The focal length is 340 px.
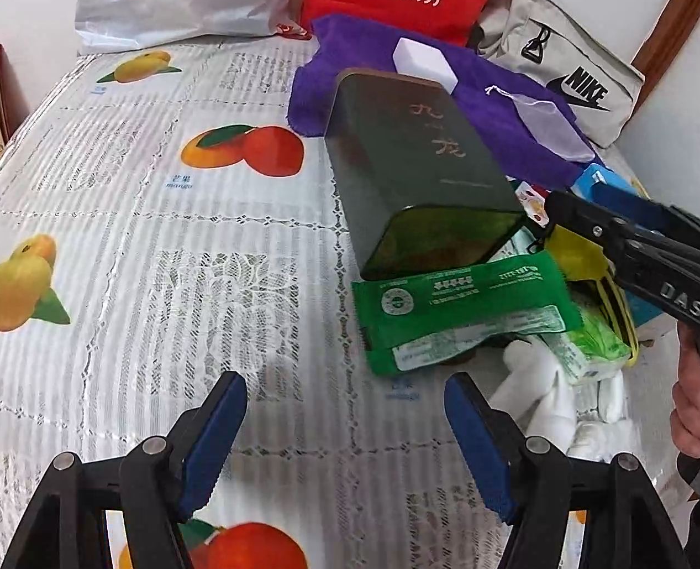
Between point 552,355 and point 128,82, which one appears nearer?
point 552,355

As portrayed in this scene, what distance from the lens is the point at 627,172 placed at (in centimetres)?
44.8

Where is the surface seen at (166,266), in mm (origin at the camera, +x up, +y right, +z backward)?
(9, -94, -155)

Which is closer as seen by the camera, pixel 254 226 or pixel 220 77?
pixel 254 226

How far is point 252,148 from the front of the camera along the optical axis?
20.9 cm

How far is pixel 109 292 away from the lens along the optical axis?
0.14 meters

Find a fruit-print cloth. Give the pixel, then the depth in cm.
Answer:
(103,248), 14.9 cm

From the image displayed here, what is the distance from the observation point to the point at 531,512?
51 millimetres

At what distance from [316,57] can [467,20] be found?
26.8cm

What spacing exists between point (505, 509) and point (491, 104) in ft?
1.34

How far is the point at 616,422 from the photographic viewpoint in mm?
171

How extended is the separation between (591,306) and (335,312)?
0.16 metres

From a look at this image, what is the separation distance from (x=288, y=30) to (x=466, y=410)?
16.63 inches

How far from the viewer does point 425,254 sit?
169 mm

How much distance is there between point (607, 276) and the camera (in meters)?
0.16

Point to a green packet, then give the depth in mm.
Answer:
[457,308], 169 mm

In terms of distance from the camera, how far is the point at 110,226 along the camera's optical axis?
15.6 cm

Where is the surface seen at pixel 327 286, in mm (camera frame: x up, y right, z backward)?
(-1, -11, -174)

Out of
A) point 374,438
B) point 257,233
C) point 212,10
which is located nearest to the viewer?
point 374,438
